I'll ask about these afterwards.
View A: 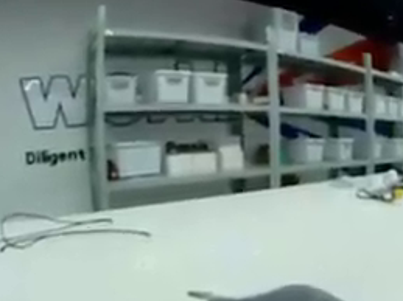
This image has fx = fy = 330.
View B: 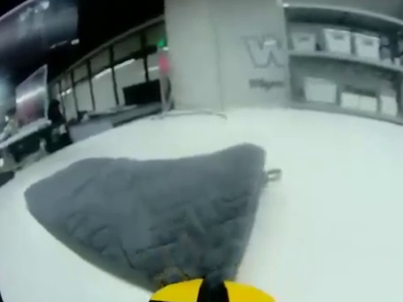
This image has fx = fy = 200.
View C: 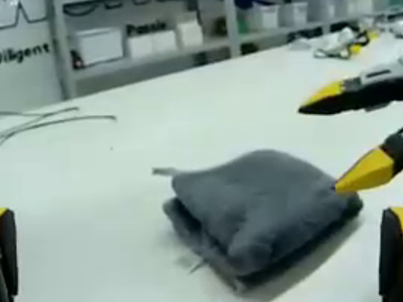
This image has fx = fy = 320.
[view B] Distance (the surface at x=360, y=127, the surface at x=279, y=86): 2.1 metres
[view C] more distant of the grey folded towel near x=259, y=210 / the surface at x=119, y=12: The surface at x=119, y=12
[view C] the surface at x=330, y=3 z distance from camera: 4.3 metres
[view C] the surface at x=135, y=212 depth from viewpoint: 0.4 metres
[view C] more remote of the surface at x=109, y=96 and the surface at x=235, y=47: The surface at x=235, y=47
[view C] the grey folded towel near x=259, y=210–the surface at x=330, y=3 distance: 5.0 metres
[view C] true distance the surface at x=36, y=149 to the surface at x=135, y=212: 0.4 metres
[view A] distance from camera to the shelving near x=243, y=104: 3.1 metres
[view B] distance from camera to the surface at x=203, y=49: 2.6 metres
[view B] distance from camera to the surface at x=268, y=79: 2.5 metres
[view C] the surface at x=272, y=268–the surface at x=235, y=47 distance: 3.1 metres
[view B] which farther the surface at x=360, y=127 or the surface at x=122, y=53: The surface at x=122, y=53
